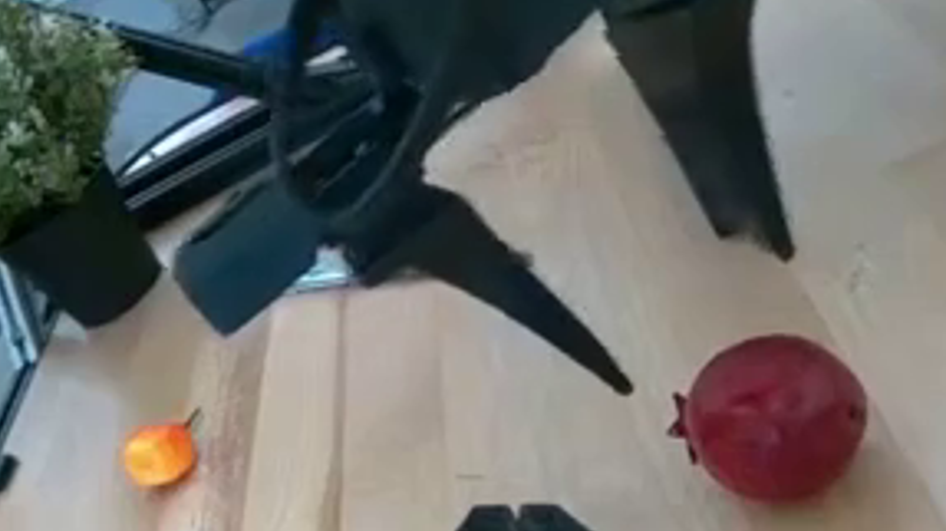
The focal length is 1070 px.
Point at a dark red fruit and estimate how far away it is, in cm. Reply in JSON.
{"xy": [772, 423], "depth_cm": 28.3}
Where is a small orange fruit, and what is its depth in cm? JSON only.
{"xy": [163, 443], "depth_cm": 47.8}
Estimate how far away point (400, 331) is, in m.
0.485
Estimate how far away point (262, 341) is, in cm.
54.3
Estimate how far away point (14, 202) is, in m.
0.570
